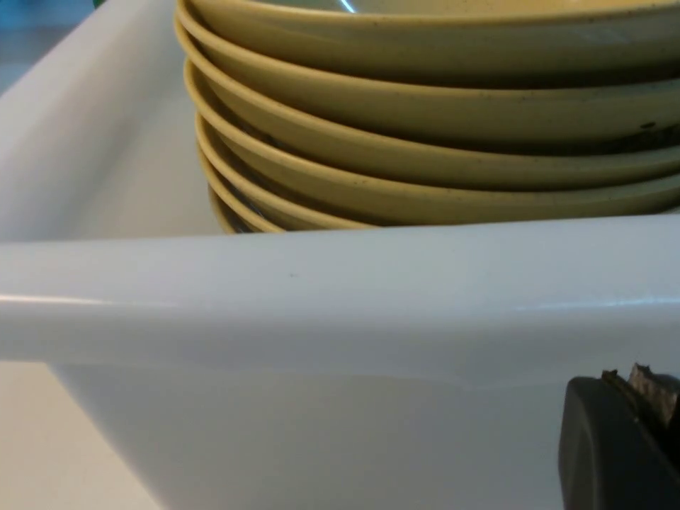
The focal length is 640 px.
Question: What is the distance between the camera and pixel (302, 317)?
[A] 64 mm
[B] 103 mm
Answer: [B] 103 mm

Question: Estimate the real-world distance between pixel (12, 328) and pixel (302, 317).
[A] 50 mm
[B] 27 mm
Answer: [A] 50 mm

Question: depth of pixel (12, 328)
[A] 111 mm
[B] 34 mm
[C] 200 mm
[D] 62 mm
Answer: [A] 111 mm

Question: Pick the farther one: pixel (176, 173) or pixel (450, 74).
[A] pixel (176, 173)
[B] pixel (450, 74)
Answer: [A] pixel (176, 173)

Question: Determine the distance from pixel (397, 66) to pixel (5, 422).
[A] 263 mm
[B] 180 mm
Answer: [A] 263 mm

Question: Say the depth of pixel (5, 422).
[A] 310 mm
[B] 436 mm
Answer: [A] 310 mm

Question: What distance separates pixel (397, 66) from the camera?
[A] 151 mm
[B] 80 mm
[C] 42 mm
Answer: [A] 151 mm

